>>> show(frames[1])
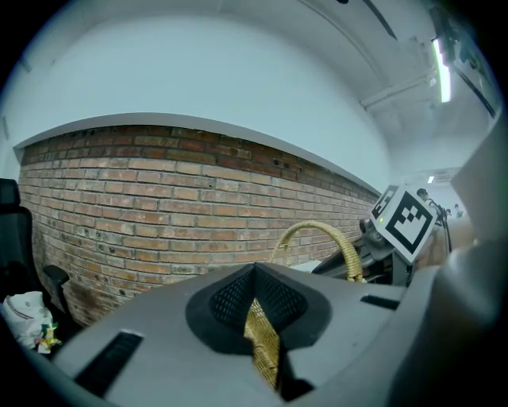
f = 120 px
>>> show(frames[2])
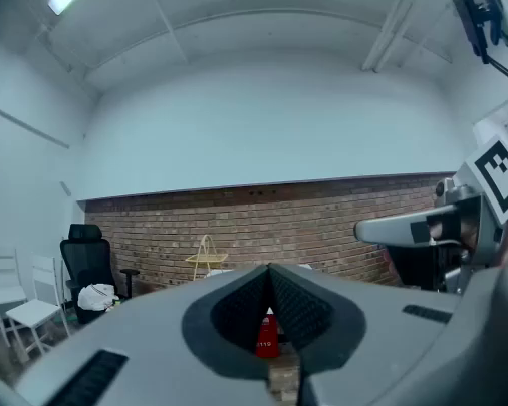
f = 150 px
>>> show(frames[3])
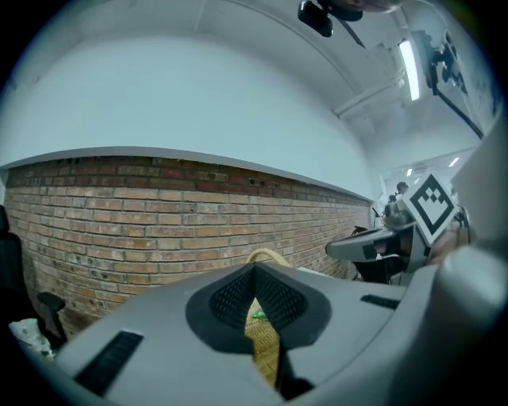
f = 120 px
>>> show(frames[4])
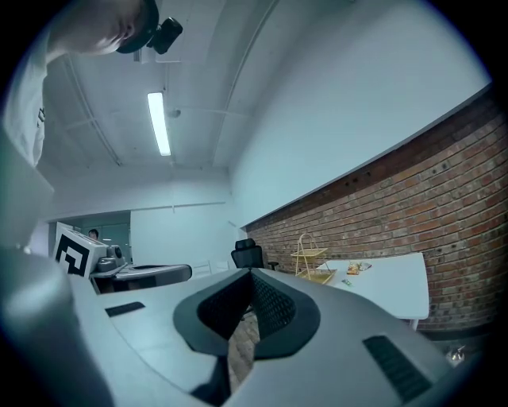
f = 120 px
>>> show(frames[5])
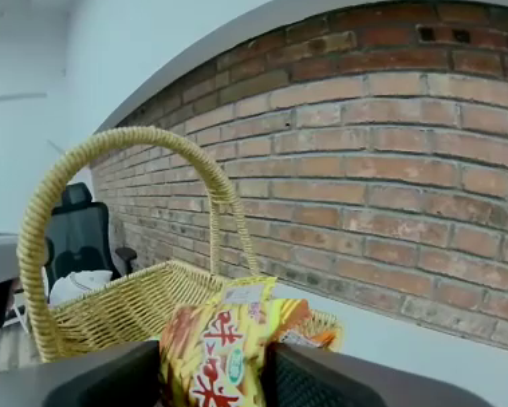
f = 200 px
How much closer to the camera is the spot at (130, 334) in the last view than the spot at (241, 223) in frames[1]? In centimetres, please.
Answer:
45.2 cm.
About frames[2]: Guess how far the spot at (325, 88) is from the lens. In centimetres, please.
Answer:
Roughly 119.6 cm.
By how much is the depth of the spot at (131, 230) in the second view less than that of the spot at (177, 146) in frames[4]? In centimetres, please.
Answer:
74.1 cm.
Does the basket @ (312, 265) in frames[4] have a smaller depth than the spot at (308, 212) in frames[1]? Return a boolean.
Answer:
False
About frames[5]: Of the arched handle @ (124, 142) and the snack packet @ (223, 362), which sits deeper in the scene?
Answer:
The arched handle.
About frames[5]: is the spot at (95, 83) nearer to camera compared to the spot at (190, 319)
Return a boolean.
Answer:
False
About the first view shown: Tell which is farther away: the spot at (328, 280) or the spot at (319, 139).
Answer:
The spot at (319, 139).
